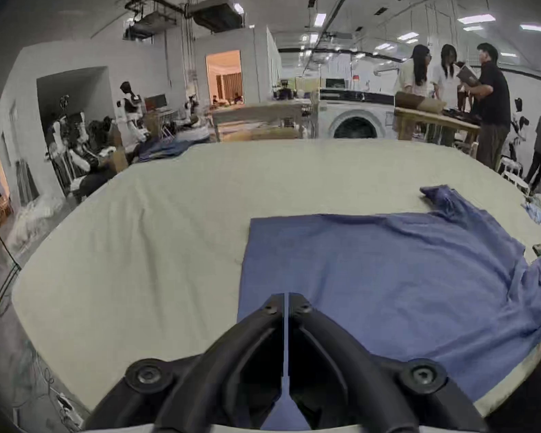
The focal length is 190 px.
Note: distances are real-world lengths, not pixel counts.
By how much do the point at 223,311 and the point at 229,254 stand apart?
0.348ft

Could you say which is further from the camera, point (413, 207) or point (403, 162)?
point (403, 162)

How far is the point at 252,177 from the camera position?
22.27 inches

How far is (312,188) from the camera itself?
1.601ft

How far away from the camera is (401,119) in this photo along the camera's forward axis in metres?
1.146

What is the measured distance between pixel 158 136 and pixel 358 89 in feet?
14.077

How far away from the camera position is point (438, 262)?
0.787 feet

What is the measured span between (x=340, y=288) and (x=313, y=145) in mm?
743

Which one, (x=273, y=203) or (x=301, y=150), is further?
(x=301, y=150)

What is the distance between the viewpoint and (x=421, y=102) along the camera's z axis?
116.6cm

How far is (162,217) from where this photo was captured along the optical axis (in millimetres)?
420

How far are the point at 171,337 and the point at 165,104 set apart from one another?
5.920 metres

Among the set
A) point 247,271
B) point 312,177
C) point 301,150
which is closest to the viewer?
point 247,271

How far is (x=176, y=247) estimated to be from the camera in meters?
0.335

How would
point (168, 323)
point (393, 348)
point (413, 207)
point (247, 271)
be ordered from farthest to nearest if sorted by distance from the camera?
1. point (413, 207)
2. point (247, 271)
3. point (168, 323)
4. point (393, 348)

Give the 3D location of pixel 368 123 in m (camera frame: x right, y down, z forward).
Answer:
(0.713, -0.682, 1.205)

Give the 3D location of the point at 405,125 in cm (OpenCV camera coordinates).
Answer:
(104.5, -71.1, 116.6)

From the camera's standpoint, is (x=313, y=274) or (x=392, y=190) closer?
(x=313, y=274)

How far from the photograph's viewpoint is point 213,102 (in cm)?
554.1

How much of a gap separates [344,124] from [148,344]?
59.20 inches

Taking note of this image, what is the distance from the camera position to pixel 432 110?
121.0 cm

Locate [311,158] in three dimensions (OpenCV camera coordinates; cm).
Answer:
(14.9, -21.4, 68.4)

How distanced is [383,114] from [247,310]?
1.497 m
